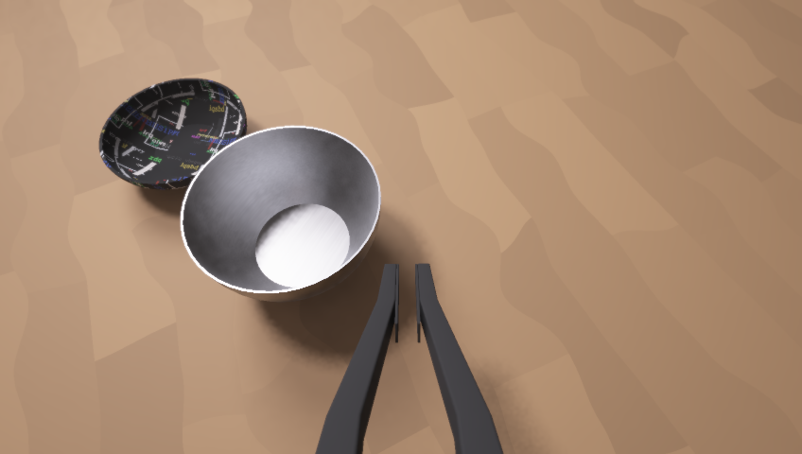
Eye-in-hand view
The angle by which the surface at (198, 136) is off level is 0°.
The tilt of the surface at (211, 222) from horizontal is 70°.
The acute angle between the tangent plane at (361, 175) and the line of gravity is 14°.
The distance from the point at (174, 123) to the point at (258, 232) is 137 millimeters.
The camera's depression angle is 61°.
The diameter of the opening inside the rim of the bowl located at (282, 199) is 114 millimeters.
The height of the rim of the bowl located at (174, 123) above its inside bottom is 26 millimeters.
